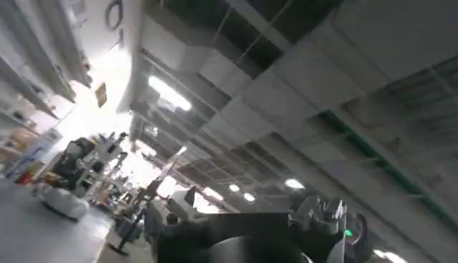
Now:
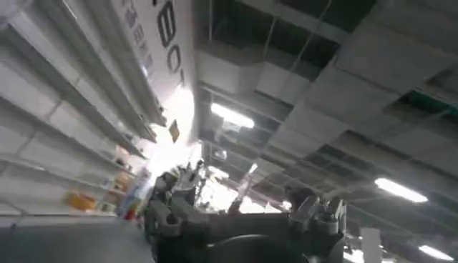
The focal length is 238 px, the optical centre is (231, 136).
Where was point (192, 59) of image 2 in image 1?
[137, 22]
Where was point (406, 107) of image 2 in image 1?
[321, 123]
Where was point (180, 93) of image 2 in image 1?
[115, 55]
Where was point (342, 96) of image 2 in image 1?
[274, 100]
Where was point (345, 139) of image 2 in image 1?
[270, 139]
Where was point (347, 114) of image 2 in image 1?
[275, 118]
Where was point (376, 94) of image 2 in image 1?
[301, 106]
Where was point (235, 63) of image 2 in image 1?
[182, 40]
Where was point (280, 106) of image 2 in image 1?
[220, 95]
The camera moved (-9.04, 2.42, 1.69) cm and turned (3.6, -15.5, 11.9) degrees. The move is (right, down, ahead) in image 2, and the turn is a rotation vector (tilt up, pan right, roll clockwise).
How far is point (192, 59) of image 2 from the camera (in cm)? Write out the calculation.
Match in image 1: (137, 22)
Lens distortion: small
With the camera's turn undone = (137, 22) rotated by (-3.6, 15.5, -11.9) degrees = (189, 61)
Disparity in x = 189 - 192 = -3 px, too small to triangulate
Depth: about 527.8 cm
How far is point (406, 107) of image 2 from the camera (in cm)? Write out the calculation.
Match in image 1: (321, 123)
Lens distortion: small
With the camera's turn undone = (321, 123) rotated by (-3.6, 15.5, -11.9) degrees = (400, 109)
Disparity in x = 400 - 406 = -6 px, too small to triangulate
Depth: about 449.0 cm
